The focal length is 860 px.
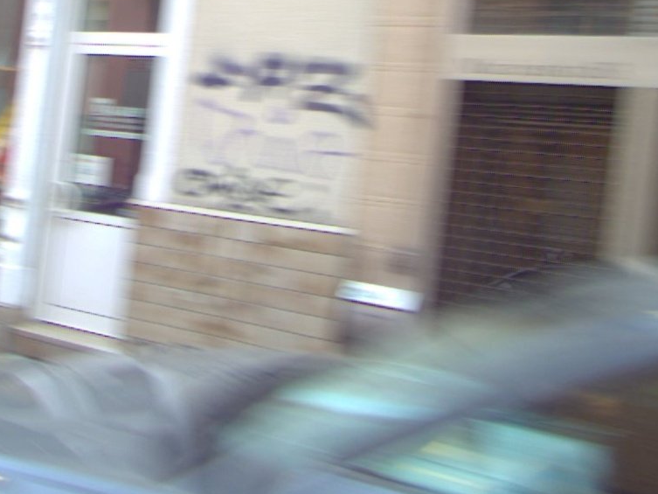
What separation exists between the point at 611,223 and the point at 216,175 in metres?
2.42

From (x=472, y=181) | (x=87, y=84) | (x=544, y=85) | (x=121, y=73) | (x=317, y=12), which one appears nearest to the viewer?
(x=544, y=85)

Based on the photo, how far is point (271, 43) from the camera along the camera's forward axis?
5545 millimetres

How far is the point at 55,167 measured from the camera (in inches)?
252

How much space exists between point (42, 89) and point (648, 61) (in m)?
3.99

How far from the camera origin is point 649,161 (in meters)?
4.91

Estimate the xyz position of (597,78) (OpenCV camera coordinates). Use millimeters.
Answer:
(1379, -870, 4980)

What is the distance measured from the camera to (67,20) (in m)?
6.32

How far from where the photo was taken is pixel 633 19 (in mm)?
4982

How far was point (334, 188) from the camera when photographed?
542 centimetres

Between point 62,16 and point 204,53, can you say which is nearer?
point 204,53

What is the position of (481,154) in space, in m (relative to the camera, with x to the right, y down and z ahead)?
(0.97, -0.59, 6.01)

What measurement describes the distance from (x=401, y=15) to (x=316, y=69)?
586mm

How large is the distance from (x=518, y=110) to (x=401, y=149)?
925 mm

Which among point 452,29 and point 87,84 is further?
point 87,84

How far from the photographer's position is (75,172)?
6404 millimetres

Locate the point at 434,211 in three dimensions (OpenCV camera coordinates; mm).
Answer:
(578, -202, 5223)

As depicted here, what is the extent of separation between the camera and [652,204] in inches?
191

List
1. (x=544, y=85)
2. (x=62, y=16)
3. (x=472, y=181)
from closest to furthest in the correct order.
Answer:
(x=544, y=85)
(x=472, y=181)
(x=62, y=16)

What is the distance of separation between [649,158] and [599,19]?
2.58ft

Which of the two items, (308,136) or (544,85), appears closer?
(544,85)

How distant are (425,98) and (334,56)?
0.62 meters

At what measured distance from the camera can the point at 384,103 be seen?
5.32 meters
